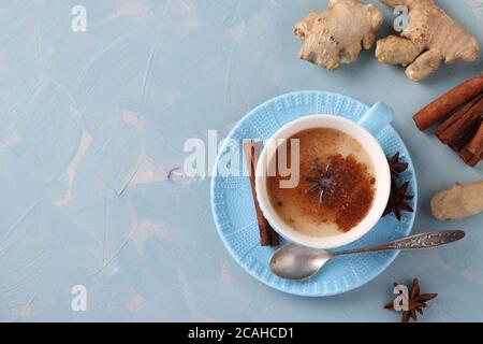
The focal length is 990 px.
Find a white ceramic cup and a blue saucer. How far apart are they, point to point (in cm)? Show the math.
White ceramic cup: pixel (368, 145), depth ≈ 69.0 cm
Blue saucer: pixel (244, 212), depth ≈ 72.6 cm
Offset in the image plane ≈ 9.9 cm
Depth offset = 72.6 − 69.0 = 3.6 cm
Straight-line distance = √(offset in the image plane² + depth offset²) = √(9.9² + 3.6²) = 10.5 cm
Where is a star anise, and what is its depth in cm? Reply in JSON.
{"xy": [413, 302], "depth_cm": 73.7}
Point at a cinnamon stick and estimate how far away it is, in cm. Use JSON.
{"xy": [261, 219], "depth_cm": 71.8}
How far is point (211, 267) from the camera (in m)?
0.750
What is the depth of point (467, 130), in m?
0.741
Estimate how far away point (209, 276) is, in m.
0.750
